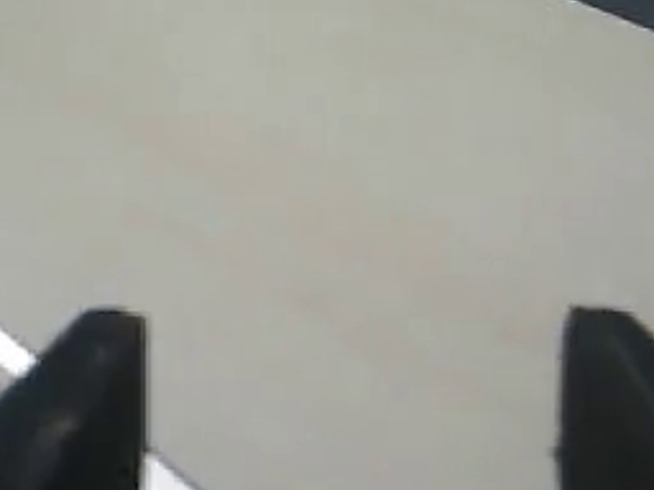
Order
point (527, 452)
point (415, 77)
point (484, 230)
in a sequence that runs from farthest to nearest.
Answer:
point (415, 77) > point (484, 230) > point (527, 452)

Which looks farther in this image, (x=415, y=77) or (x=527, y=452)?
(x=415, y=77)

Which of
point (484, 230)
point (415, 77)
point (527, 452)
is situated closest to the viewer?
point (527, 452)

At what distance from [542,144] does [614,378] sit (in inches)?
13.65

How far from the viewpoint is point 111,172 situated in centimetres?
43.5

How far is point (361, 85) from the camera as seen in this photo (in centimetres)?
47.2

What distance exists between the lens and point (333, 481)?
33.7cm

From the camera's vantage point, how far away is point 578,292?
1.269 feet

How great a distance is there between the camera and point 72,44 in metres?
0.497

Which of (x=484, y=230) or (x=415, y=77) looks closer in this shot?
(x=484, y=230)

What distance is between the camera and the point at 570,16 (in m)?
0.506

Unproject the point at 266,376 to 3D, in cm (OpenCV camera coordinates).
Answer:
(-1.7, 3.6, 36.4)

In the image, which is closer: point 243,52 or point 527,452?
point 527,452

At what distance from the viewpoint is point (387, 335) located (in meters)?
0.375

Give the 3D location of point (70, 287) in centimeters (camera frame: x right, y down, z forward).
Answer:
(-7.8, 1.2, 39.2)

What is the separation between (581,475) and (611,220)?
311mm

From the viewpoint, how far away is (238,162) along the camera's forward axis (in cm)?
43.7

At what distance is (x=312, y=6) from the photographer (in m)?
0.516

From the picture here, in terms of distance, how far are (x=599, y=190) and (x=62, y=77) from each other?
206 mm

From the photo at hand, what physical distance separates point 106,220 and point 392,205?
9.3 centimetres

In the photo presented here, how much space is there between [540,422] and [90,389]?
0.264 m

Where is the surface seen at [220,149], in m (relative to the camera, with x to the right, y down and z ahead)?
(-0.037, -0.034, 0.443)

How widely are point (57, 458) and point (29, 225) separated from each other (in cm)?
33.4
